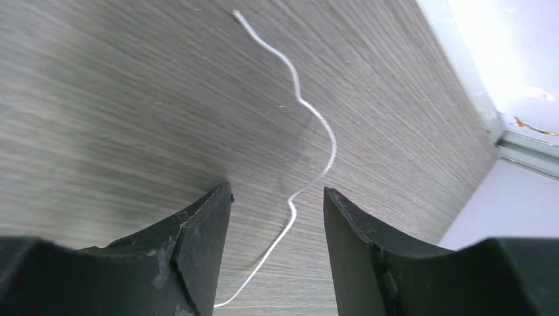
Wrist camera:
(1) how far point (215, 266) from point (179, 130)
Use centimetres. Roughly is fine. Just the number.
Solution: 6
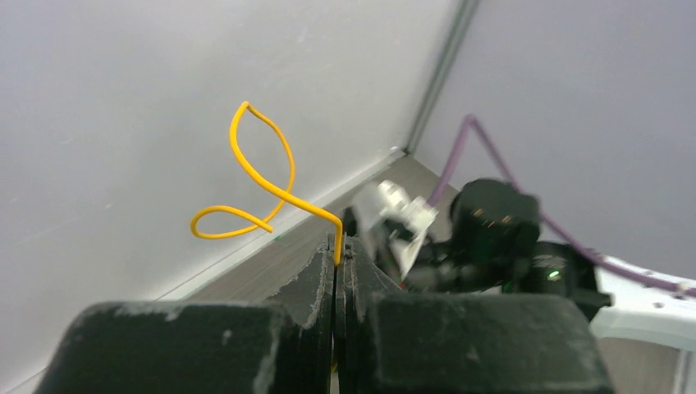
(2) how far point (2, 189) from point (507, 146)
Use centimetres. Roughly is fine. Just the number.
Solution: 84
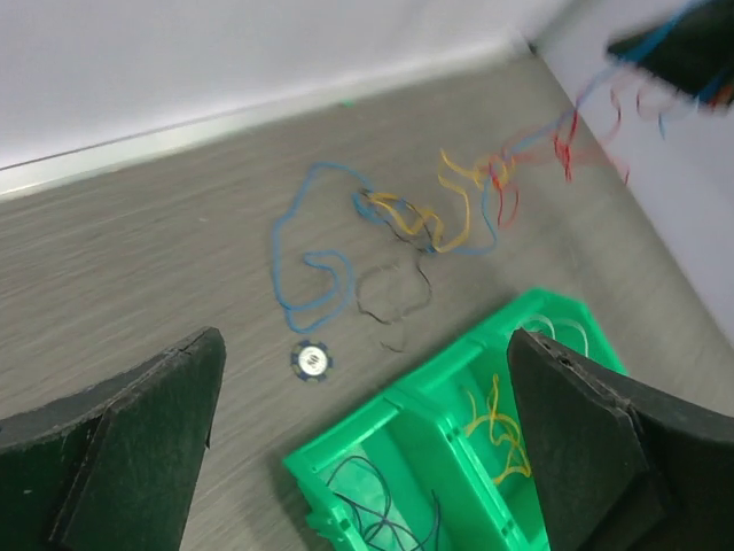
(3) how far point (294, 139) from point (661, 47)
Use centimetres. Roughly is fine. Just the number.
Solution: 36
